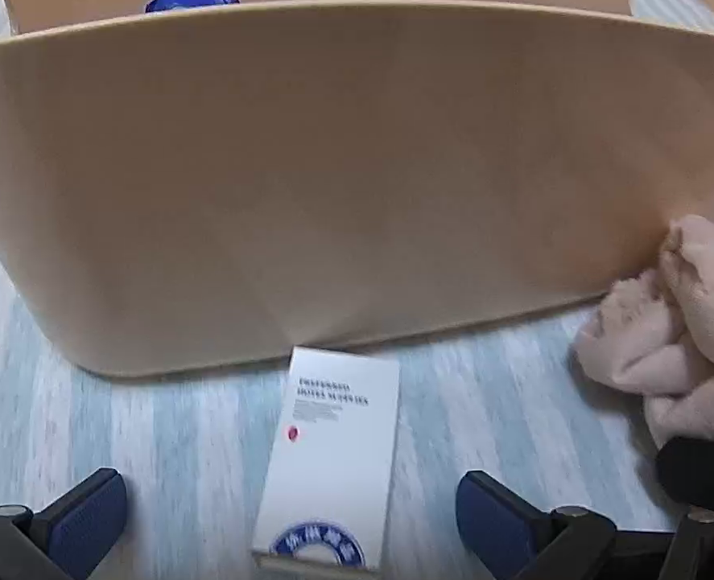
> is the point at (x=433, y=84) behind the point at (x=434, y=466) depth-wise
nope
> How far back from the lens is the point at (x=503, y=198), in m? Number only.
0.133
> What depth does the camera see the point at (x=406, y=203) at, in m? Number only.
0.126
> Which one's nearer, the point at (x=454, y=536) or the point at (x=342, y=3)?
point at (x=342, y=3)
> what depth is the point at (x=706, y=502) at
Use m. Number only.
0.138
